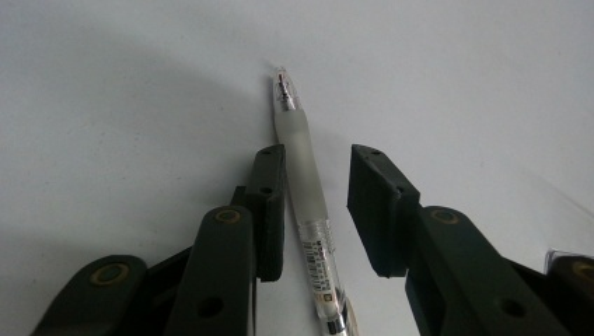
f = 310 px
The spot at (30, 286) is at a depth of 8.1 centimetres.
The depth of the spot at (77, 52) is 8.7 centimetres.
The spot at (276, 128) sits 11.4 centimetres from the camera.
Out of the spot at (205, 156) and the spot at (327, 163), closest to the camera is the spot at (205, 156).
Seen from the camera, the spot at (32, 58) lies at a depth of 8.2 centimetres.
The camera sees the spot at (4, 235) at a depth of 7.9 centimetres.
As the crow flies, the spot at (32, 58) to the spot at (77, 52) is 1.0 centimetres.
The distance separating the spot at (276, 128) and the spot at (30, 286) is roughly 8.6 centimetres.
